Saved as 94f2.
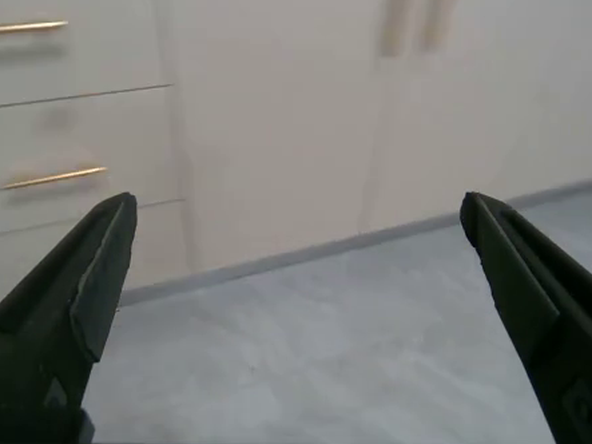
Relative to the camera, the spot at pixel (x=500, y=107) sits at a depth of 1.033 m.
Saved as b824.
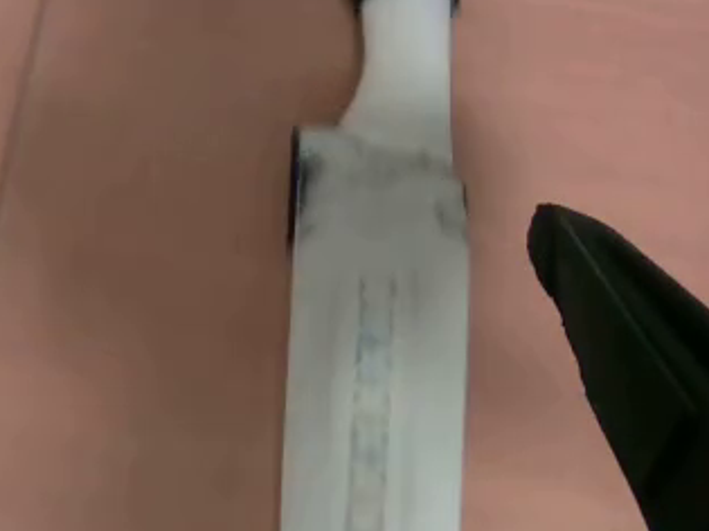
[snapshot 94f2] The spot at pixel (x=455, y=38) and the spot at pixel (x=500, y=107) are 0.268 m apart.
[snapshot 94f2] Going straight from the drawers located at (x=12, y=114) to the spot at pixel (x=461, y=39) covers 0.800 m.
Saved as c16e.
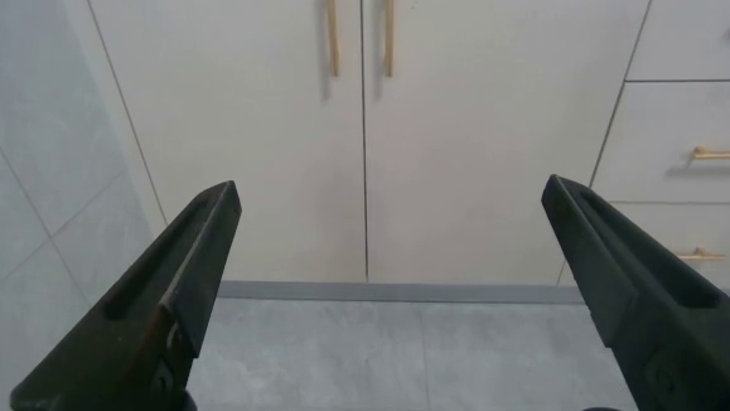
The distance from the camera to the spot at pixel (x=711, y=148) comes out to 0.697 m.
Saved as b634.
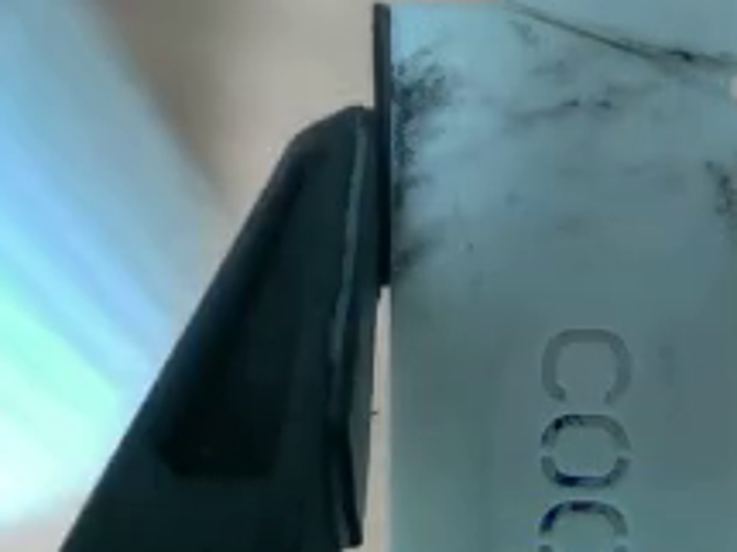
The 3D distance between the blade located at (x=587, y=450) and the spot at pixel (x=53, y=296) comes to 0.226 m.
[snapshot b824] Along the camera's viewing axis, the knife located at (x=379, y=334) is 0.197 m out.
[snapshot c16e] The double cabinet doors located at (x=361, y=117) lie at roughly 0.684 m from the camera.
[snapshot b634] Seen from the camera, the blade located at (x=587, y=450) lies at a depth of 0.133 m.
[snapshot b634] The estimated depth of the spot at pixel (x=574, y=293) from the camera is 0.136 m.
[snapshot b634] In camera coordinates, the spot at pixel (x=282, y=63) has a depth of 0.501 m.
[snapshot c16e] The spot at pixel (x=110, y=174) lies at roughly 0.705 m from the camera.
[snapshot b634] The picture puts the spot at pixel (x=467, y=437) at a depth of 0.135 m.
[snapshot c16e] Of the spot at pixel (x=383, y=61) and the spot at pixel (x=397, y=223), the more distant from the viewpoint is the spot at pixel (x=397, y=223).
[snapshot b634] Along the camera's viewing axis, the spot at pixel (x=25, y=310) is 0.321 m out.
